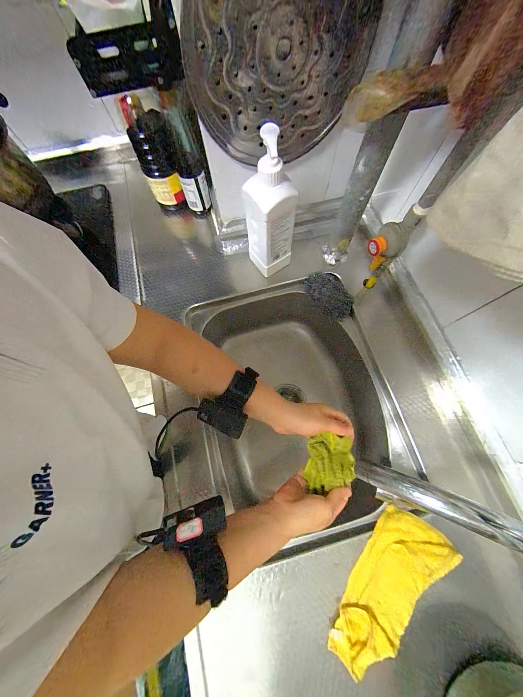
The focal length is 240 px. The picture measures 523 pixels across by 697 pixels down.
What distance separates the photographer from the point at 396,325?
1.906 ft

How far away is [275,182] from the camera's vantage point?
15.48 inches

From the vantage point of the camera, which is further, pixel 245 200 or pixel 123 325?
pixel 245 200

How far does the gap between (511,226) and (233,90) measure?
41.9 cm

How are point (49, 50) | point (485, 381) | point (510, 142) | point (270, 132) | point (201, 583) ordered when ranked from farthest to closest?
point (49, 50)
point (485, 381)
point (270, 132)
point (201, 583)
point (510, 142)

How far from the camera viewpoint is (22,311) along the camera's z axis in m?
0.172

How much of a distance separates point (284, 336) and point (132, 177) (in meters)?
0.734

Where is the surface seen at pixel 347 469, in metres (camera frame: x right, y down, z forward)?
(0.136, 0.193, 0.374)

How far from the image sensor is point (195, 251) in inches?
31.27

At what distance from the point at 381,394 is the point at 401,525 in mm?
240

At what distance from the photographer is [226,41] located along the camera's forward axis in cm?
31.3

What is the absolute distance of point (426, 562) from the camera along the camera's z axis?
39.1 cm

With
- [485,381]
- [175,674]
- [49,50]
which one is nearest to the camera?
[485,381]

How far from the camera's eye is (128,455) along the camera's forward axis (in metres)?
0.282

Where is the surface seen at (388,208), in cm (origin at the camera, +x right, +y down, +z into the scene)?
(30.2, -33.1, 55.7)

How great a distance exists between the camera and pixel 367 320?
2.022ft

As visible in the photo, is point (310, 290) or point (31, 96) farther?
point (31, 96)

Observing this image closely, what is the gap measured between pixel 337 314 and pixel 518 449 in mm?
397

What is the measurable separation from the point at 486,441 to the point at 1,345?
65.4cm

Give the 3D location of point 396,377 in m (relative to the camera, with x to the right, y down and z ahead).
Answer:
(0.341, 0.074, 0.595)

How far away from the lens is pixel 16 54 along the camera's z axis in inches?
24.09

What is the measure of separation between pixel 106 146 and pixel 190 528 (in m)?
1.029
